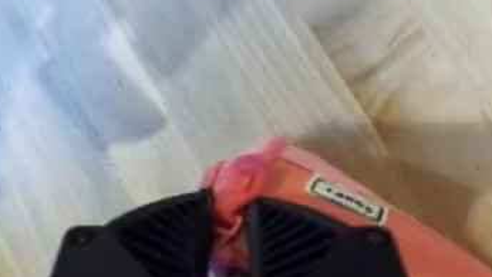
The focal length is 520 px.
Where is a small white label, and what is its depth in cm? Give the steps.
Position in the image: (333, 192)
Opposite edges: (309, 182), (384, 216)
Span in the image = sqrt((384 - 309)^2 + (216 - 182)^2) = 82 px
Actual span ≈ 3.3 cm
Distance from the camera = focal length * actual span / span in the image = 520 * 3.3 / 82 = 20.9 cm
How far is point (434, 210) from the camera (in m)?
0.26
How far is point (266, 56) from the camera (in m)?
0.28
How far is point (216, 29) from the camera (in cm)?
28.9
